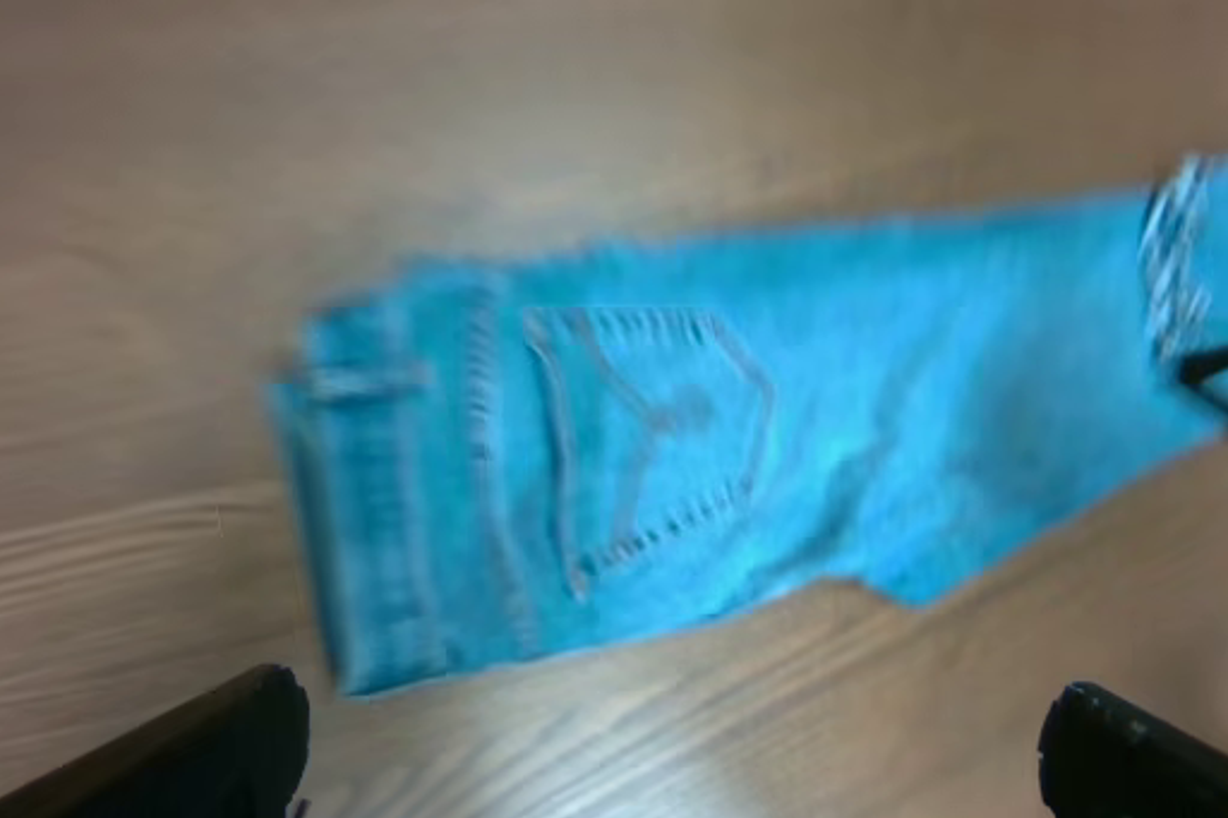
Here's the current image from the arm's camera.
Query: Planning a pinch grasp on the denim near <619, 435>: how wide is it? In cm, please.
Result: 21.3cm
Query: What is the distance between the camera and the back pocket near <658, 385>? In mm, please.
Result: 441mm
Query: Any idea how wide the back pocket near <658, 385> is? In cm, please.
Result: 12.5cm
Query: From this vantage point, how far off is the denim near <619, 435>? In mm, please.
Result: 431mm
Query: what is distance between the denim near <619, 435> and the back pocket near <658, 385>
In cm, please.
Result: 3.7cm
